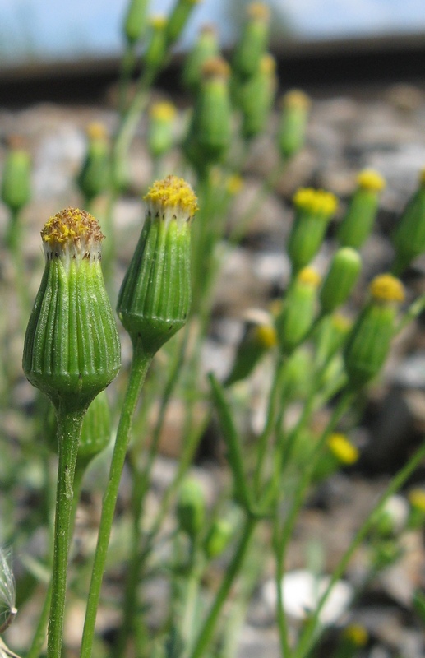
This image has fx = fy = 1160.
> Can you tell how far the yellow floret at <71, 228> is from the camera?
about 0.07 m
